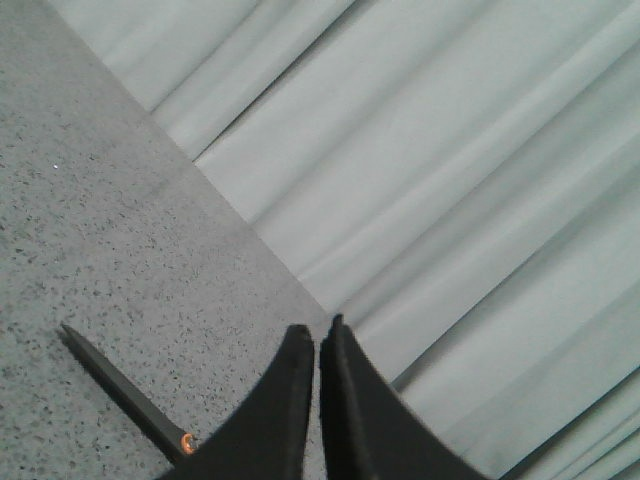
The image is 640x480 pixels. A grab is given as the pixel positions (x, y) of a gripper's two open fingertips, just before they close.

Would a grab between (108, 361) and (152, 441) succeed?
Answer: No

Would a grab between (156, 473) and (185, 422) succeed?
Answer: Yes

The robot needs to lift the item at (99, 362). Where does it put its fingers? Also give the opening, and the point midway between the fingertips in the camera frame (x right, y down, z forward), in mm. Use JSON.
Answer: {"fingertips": [[116, 430], [146, 383]], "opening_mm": 38, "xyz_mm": [-87, 86, 230]}

